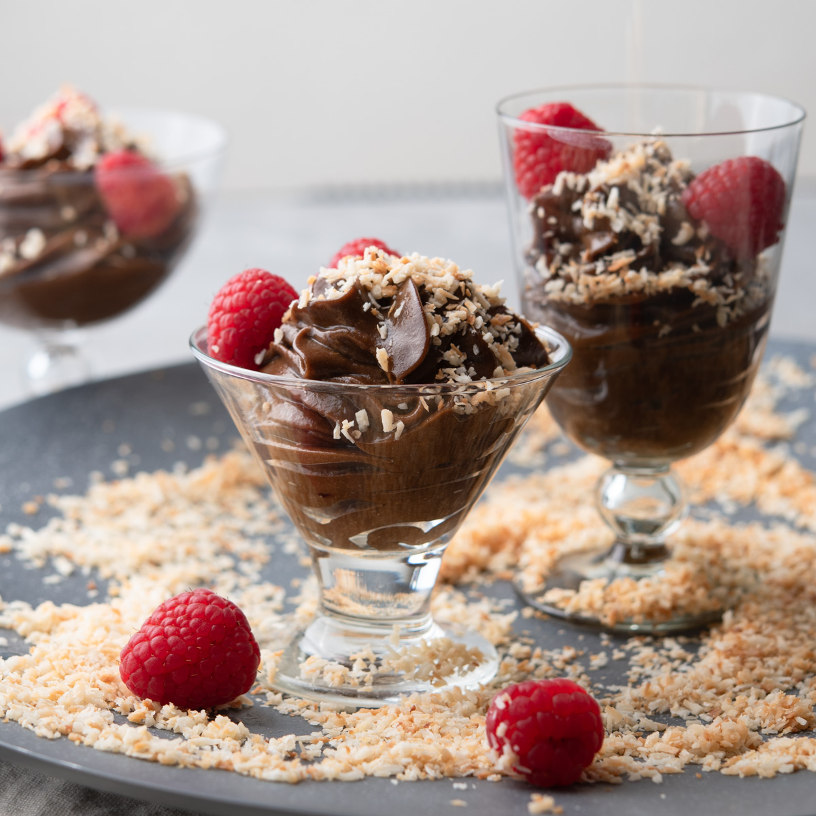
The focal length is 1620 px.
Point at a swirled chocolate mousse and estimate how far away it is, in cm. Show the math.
Pixel: (645, 307)
Edges: (613, 156), (677, 457)
Size in the image = sqrt((677 - 613)^2 + (457 - 156)^2) = 308 px
Actual size: about 6.7 cm
Distance from the camera = focal length * actual size / size in the image = 1620 * 6.7 / 308 = 35.2 cm
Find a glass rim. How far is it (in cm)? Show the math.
Pixel: (388, 387)
Edges: (202, 364), (571, 358)
Size in the image = sqrt((571 - 202)^2 + (364 - 358)^2) = 369 px
Actual size: about 7.1 cm
Distance from the camera = focal length * actual size / size in the image = 1620 * 7.1 / 369 = 31.2 cm
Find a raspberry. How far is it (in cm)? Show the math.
Pixel: (191, 653)
Edges: (119, 670), (253, 638)
Size in the image = sqrt((253 - 119)^2 + (670 - 638)^2) = 138 px
Actual size: about 2.6 cm
Distance from the camera = focal length * actual size / size in the image = 1620 * 2.6 / 138 = 30.5 cm
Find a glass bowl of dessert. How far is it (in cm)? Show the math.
Pixel: (644, 286)
Edges: (628, 625), (657, 90)
Size in the image = sqrt((657 - 628)^2 + (625 - 90)^2) = 536 px
Actual size: about 11.8 cm
Distance from the camera = focal length * actual size / size in the image = 1620 * 11.8 / 536 = 35.7 cm
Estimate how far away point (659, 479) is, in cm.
38.6
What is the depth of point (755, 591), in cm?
37.8
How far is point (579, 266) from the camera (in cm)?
35.2
